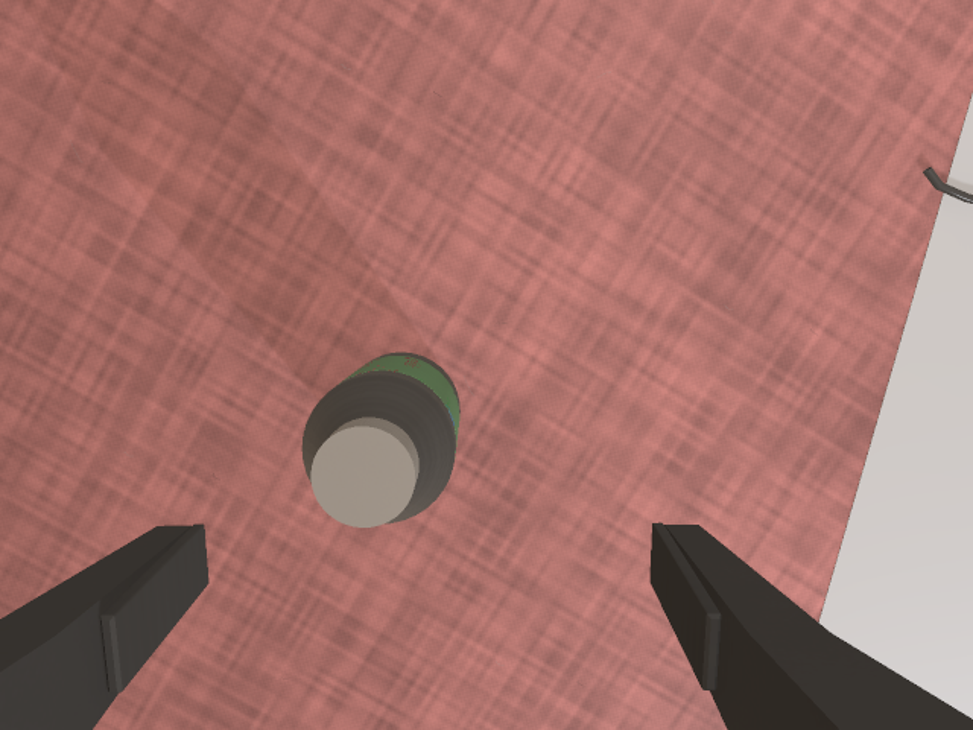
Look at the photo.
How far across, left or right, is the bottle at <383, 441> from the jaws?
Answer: 0.7 inches to the left.
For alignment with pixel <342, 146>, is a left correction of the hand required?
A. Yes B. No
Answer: A.
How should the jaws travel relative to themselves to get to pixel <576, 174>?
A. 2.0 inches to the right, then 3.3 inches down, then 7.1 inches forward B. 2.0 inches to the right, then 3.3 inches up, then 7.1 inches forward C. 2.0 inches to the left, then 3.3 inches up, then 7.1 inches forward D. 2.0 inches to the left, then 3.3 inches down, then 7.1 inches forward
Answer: B.
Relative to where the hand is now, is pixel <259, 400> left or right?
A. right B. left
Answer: B.
